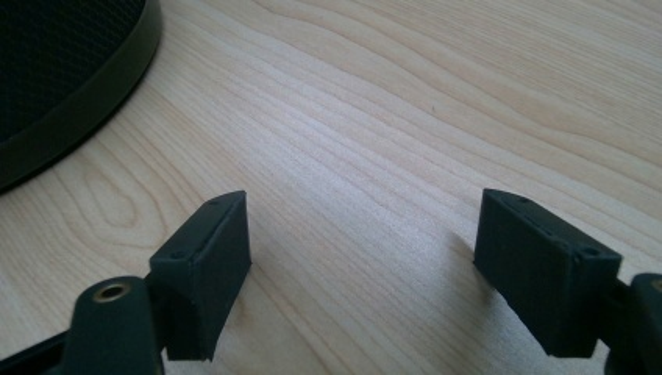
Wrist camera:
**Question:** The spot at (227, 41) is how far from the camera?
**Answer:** Close to 15.9 cm.

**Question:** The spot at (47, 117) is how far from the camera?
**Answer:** Close to 11.4 cm.

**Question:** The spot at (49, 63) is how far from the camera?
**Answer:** Close to 10.9 cm.

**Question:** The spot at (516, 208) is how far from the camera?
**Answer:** Close to 7.9 cm.

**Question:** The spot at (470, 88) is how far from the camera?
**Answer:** Close to 14.2 cm.

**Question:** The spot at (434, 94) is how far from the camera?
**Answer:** Close to 14.1 cm.

